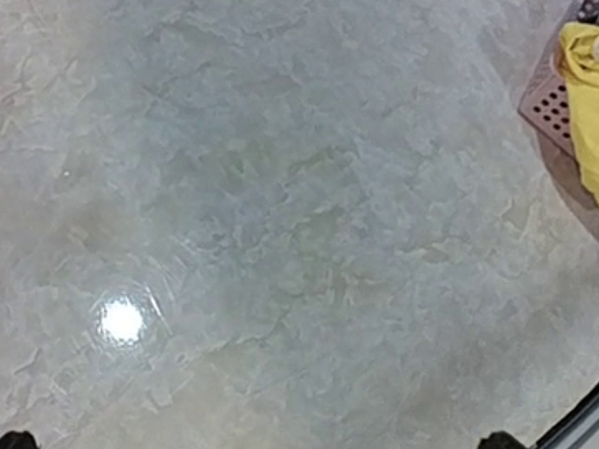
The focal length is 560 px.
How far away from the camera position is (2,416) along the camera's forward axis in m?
0.355

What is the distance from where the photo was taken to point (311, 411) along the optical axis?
0.420 m

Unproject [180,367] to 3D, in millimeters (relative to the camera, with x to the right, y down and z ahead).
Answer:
(-88, 108, 406)

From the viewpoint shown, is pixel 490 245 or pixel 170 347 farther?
pixel 490 245

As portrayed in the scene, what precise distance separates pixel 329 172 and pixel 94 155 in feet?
0.666

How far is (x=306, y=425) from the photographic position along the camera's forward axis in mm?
416

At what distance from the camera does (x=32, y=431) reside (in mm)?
359

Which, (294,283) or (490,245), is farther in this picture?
(490,245)

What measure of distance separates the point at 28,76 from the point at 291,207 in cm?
26.2

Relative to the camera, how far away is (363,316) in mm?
459

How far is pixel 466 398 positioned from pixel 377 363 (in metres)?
0.090

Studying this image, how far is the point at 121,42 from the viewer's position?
19.03 inches

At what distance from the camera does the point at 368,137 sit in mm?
519

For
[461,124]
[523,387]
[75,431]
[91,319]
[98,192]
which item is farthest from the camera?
[461,124]

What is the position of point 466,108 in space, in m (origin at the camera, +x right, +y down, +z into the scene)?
(0.177, -0.120, 0.566)

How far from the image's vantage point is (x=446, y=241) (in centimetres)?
50.4

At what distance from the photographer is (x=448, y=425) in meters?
0.445

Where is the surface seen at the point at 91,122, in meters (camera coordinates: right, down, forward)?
(-0.177, -0.085, 0.450)

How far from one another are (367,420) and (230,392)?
4.40 inches

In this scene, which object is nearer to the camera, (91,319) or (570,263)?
(91,319)

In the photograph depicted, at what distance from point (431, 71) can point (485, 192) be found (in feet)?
0.463

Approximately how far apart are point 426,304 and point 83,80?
361 millimetres

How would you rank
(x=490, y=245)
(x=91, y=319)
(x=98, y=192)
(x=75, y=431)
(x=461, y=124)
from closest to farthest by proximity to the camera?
1. (x=75, y=431)
2. (x=91, y=319)
3. (x=98, y=192)
4. (x=490, y=245)
5. (x=461, y=124)
